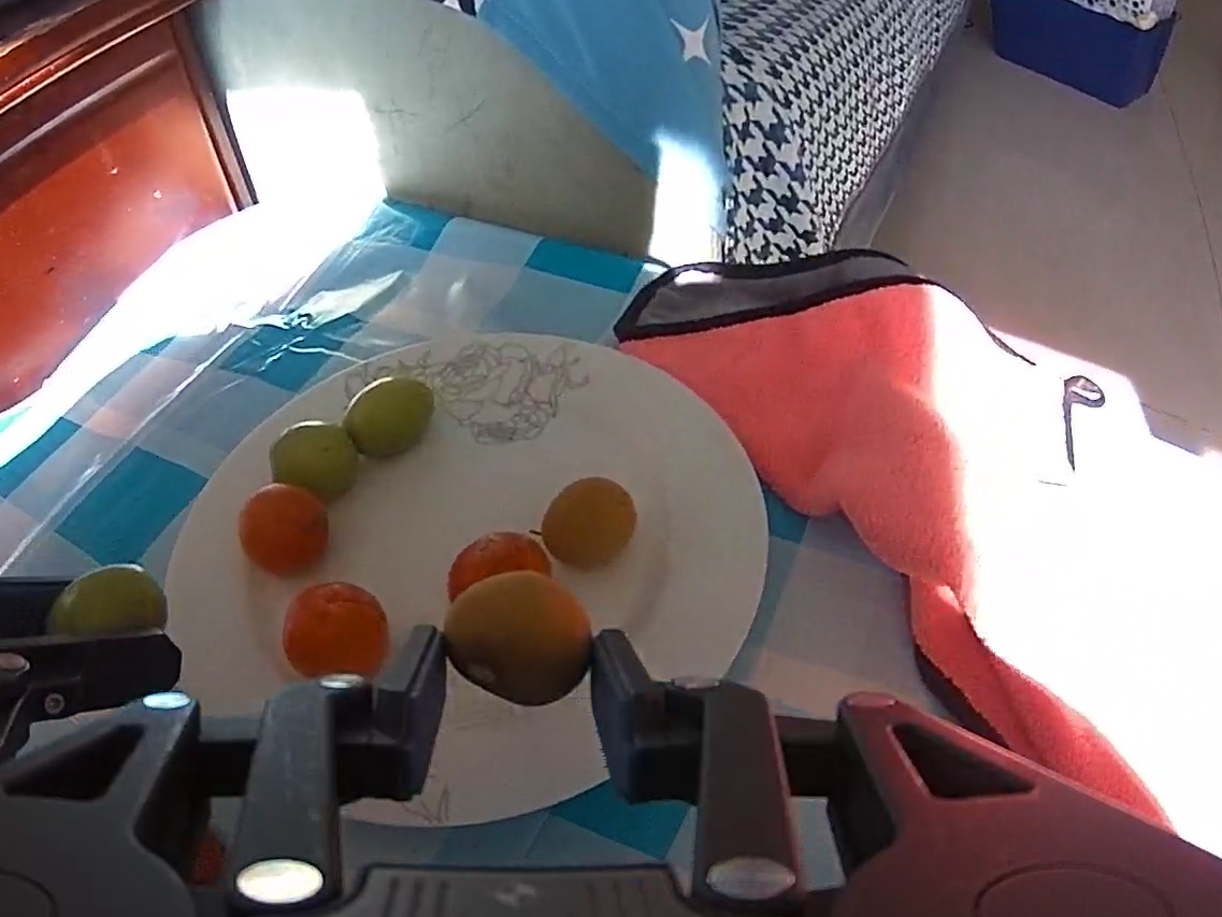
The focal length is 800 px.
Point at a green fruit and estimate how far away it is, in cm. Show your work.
Pixel: (390, 412)
Edges: (357, 448), (422, 383)
Span in the image = √((422 − 357)² + (448 − 383)²) = 92 px
Actual span ≈ 3.5 cm
Depth = focal length × actual span / span in the image = 800 × 3.5 / 92 = 30.4 cm
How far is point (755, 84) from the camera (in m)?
0.384
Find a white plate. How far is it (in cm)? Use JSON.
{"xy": [533, 417], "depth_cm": 30.9}
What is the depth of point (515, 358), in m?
0.326
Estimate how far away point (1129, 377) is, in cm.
71.3
